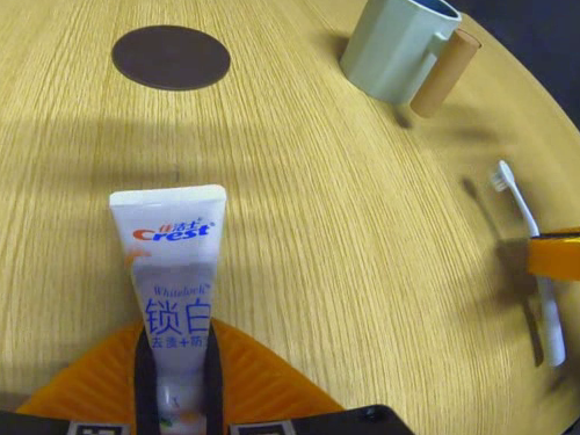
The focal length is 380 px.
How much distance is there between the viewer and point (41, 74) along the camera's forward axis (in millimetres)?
202

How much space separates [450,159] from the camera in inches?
12.17

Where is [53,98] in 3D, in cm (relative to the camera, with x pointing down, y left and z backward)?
(-8.9, 15.4, -19.8)

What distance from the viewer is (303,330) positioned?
18.9 centimetres

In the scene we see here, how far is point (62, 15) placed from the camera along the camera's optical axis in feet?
0.788

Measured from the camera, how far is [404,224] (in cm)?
24.8

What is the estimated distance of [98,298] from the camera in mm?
156

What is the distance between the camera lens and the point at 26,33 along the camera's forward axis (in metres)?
0.216

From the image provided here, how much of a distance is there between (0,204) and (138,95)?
12.7 cm

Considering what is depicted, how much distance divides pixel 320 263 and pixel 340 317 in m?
0.036

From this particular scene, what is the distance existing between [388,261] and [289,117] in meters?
0.134

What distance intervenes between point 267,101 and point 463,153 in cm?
19.8

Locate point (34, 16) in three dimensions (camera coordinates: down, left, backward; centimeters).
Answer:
(-20.5, 22.0, -22.8)

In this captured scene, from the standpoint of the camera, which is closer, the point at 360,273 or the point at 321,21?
the point at 360,273

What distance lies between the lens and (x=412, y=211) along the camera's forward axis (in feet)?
0.843

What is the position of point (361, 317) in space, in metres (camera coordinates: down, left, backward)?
(0.064, -0.043, -0.203)

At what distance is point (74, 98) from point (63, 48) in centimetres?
7.0

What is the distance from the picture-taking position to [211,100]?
0.246 m

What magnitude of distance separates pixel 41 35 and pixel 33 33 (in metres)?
0.010
